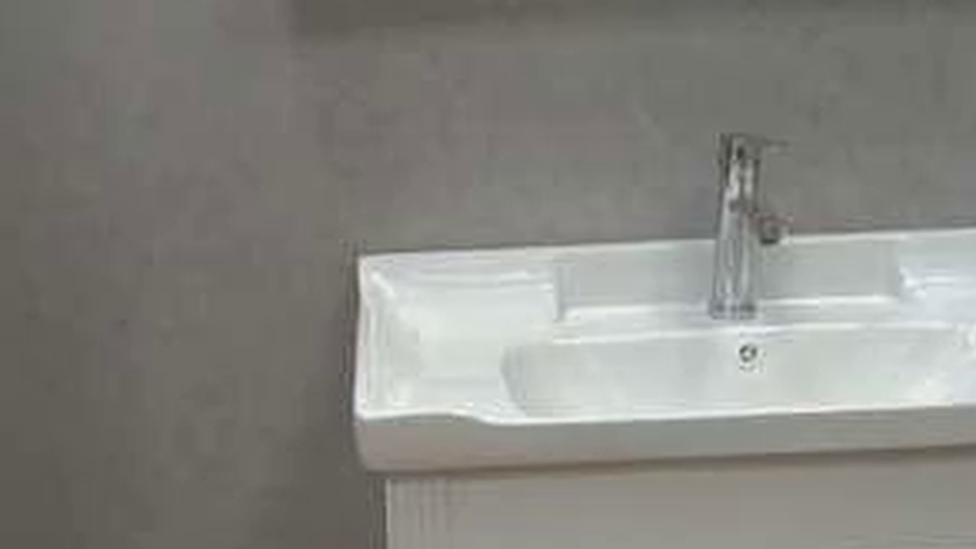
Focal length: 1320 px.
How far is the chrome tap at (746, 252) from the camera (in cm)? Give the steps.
Actual size ~ 19.0 cm
Edges: (742, 316), (754, 136)
Size in pixels = sqrt((754 - 742)**2 + (316 - 136)**2) = 180 px
Distance = focal length * actual size / size in pixels = 1320 * 19.0 / 180 = 139.3 cm
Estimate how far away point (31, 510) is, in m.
1.536
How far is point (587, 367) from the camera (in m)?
1.344
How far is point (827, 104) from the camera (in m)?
1.410
